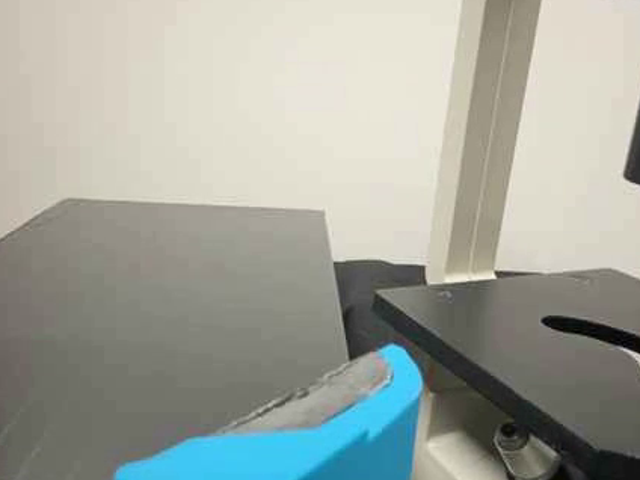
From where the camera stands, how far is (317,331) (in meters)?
0.38

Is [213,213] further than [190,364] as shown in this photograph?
Yes

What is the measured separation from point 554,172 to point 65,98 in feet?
2.61

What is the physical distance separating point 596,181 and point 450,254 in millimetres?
763

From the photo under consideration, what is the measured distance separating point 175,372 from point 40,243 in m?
0.26

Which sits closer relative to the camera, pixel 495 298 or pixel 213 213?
pixel 495 298

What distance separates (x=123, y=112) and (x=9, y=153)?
196mm

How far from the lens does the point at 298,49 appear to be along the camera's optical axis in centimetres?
106.5

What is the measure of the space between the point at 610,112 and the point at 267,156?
557mm

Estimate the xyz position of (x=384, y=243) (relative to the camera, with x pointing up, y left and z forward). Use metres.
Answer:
(-0.007, -0.114, 1.168)

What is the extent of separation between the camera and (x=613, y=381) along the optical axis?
0.28 m

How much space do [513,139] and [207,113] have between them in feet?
2.40

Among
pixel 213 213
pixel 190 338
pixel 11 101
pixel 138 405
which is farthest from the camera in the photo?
pixel 11 101

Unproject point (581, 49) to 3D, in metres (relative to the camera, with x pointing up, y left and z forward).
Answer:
(0.296, -0.407, 1.048)

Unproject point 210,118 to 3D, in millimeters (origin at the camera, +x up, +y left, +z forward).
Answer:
(197, 178, 1083)

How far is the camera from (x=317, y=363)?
0.34m

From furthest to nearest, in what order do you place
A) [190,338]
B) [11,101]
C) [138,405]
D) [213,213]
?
[11,101] → [213,213] → [190,338] → [138,405]

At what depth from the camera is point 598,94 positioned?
3.502ft

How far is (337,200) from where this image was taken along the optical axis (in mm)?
1132

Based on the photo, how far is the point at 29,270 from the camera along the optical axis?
0.46 meters

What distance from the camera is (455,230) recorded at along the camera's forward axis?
43.6 cm

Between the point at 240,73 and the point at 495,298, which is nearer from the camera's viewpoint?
the point at 495,298

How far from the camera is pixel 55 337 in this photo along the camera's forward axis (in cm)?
35.3
